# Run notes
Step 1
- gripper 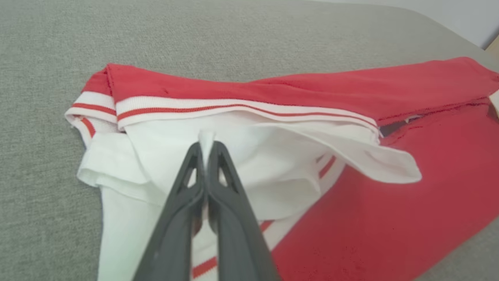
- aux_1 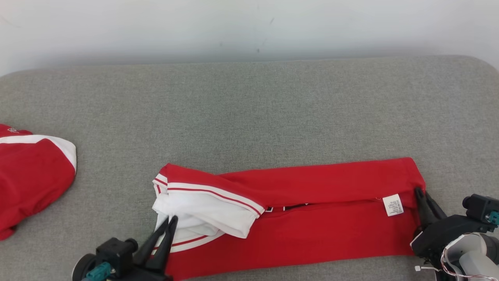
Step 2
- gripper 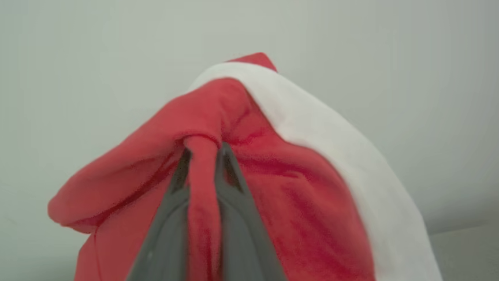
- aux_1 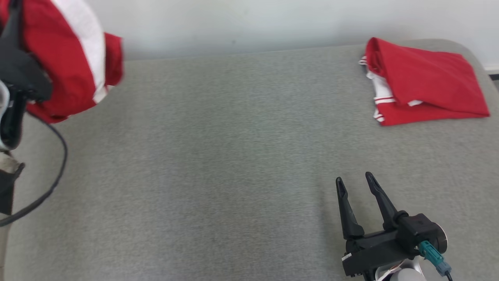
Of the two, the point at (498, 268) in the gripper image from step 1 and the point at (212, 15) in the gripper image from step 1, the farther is the point at (212, 15) in the gripper image from step 1.
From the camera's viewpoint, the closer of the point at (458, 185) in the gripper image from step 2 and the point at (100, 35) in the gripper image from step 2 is the point at (100, 35) in the gripper image from step 2.
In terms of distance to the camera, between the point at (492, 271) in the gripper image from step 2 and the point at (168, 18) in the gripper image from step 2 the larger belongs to the point at (492, 271) in the gripper image from step 2.
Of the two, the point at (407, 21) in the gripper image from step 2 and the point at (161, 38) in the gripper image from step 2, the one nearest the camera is the point at (161, 38) in the gripper image from step 2.
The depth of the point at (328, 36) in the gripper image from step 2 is 16.1 inches.
